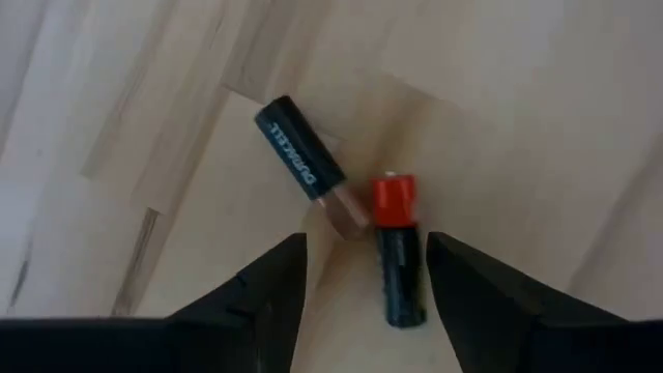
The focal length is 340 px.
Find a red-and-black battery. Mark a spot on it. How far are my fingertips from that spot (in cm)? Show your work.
Where the fingertips would meet: at (364, 248), depth: about 11.0 cm
Red-and-black battery: at (395, 188), depth: about 10.2 cm
Forward = object depth - fingertip depth = 10.2 - 11.0 = -0.8 cm
Right of the fingertips: about 0.9 cm
Down from the fingertips: about -2.0 cm
Distance = sqrt(forward^2 + right^2 + down^2) = sqrt((-0.8)^2 + 0.9^2 + (-2.0)^2) = 2.3 cm
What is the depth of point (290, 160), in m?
0.103
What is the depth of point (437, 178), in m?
0.112
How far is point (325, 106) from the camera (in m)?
0.112
